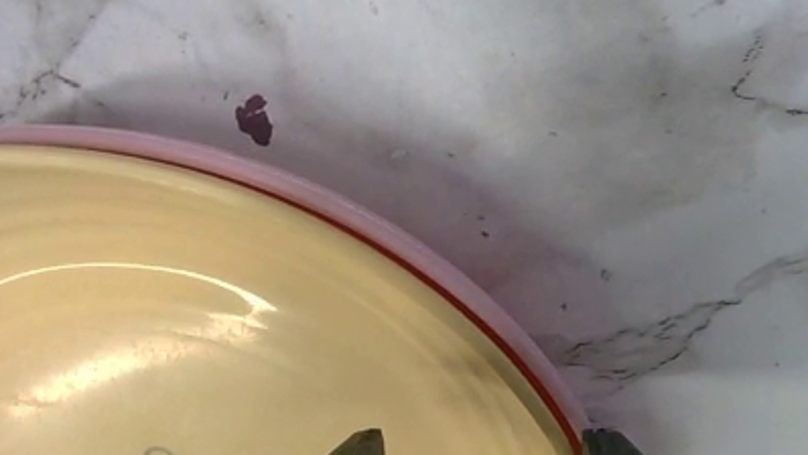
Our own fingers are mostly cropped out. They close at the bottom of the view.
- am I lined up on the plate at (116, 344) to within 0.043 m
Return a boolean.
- False
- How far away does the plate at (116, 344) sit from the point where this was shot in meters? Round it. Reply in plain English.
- In this image, the depth of the plate at (116, 344) is roughly 0.17 m.
